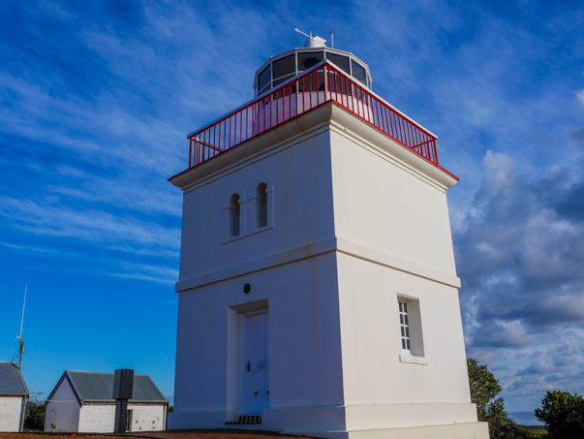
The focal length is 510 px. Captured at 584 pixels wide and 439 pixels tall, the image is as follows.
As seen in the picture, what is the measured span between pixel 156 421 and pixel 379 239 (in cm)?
2779

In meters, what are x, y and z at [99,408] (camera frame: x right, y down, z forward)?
(-11.38, 11.15, 30.43)

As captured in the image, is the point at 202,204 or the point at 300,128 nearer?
the point at 300,128

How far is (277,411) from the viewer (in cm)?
893

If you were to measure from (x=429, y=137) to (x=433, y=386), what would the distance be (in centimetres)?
601

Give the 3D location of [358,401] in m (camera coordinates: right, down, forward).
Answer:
(1.11, 3.01, 8.46)

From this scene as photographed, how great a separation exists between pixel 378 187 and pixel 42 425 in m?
38.5

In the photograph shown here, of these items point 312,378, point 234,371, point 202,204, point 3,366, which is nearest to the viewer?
point 312,378

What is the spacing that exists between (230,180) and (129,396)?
504cm

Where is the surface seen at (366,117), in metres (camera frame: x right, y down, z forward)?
(1.71, -2.32, 11.67)

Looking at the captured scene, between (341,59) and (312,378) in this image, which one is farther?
(341,59)

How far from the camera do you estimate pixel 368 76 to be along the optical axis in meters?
14.2

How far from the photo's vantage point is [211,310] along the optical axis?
36.9 ft

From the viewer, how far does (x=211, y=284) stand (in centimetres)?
1142

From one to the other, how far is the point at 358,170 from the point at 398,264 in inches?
82.1

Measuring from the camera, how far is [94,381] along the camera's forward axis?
106 feet

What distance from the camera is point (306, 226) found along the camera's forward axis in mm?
9685

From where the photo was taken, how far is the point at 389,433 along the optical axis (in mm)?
8374

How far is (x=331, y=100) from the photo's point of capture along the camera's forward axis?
9.53 metres

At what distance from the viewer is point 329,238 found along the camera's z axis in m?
9.06

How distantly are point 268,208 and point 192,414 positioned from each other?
4.63 metres

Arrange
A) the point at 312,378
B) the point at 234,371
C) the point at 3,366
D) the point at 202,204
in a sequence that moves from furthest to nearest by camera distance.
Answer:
the point at 3,366, the point at 202,204, the point at 234,371, the point at 312,378

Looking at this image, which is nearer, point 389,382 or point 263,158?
point 389,382
